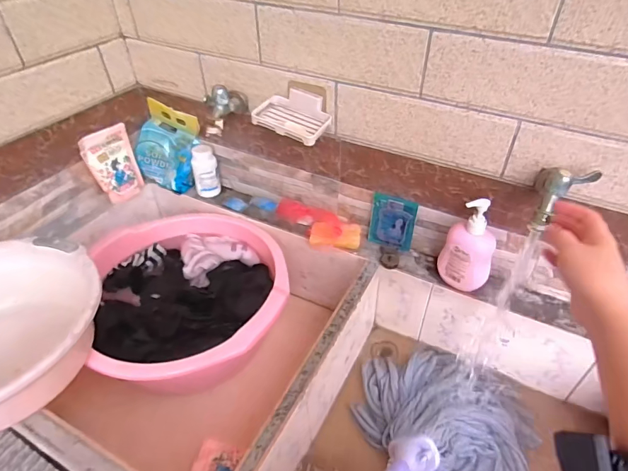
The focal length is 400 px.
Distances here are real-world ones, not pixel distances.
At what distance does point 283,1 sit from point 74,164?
1.845ft

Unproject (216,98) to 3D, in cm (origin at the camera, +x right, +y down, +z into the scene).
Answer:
(-18.0, -25.5, 76.1)

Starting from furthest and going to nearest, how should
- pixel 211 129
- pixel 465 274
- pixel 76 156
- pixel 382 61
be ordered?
pixel 76 156
pixel 211 129
pixel 465 274
pixel 382 61

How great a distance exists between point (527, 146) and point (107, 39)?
0.849 m

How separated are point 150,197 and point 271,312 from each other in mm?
528

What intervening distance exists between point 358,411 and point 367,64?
629mm

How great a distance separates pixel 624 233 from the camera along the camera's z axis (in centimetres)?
59.7

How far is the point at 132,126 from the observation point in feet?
3.204

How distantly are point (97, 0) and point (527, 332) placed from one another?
1.048 m

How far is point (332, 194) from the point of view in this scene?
0.859m

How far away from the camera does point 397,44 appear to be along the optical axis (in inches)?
23.83

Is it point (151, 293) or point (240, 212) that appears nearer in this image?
point (151, 293)

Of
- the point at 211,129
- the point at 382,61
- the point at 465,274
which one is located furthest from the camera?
the point at 211,129

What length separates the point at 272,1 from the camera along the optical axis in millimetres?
669

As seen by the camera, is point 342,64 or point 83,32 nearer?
point 342,64

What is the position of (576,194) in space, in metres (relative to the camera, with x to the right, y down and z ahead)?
(0.405, -0.064, 0.598)

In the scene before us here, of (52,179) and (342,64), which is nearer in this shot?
(342,64)

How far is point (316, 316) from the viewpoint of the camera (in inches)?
37.38

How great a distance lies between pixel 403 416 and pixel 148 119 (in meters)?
0.878

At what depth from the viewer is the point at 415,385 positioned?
2.566 ft

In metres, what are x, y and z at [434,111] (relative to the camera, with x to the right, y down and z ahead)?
(0.195, -0.199, 0.636)

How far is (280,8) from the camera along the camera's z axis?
66.9cm

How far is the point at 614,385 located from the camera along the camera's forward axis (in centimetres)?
29.7
